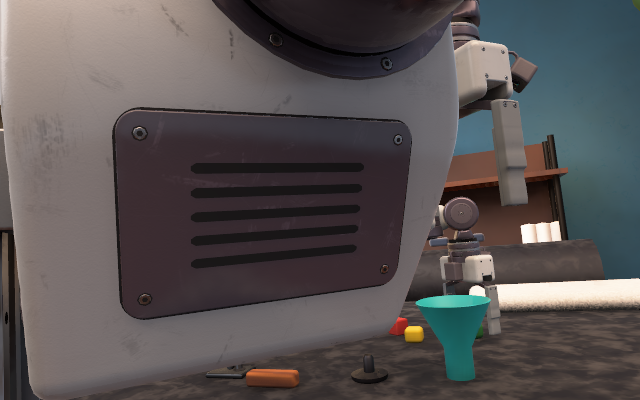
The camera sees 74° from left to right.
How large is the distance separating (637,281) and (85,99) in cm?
138.1

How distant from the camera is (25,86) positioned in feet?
0.399

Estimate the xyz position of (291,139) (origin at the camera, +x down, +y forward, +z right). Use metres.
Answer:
(-0.022, 0.156, -0.010)

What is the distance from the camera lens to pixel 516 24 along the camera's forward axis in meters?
3.626

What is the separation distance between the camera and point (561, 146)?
3457 millimetres

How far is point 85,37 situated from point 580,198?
153.53 inches

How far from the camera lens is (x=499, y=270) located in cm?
131.9

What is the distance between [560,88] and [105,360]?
13.201 ft

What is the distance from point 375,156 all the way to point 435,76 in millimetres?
46

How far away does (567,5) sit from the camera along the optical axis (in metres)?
3.499

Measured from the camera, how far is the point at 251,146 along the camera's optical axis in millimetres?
150

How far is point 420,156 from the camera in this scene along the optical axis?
0.183 meters

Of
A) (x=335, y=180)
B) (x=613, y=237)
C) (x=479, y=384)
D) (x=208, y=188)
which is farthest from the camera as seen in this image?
(x=613, y=237)

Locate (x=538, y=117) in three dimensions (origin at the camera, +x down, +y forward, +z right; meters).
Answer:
(-0.681, 3.527, 1.803)

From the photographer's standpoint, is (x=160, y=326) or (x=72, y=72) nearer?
(x=72, y=72)

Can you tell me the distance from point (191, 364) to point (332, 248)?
70 mm

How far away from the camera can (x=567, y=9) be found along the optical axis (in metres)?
3.497

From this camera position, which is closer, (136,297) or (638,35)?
(136,297)

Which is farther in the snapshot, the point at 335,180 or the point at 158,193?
the point at 335,180

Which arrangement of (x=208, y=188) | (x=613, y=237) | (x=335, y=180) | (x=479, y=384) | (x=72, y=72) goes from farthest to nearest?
(x=613, y=237), (x=479, y=384), (x=335, y=180), (x=208, y=188), (x=72, y=72)

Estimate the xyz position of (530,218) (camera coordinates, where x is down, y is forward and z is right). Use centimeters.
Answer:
(13.9, 320.9, 158.1)

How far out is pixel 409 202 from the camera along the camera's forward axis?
18.7cm

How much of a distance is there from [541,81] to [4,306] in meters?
4.020
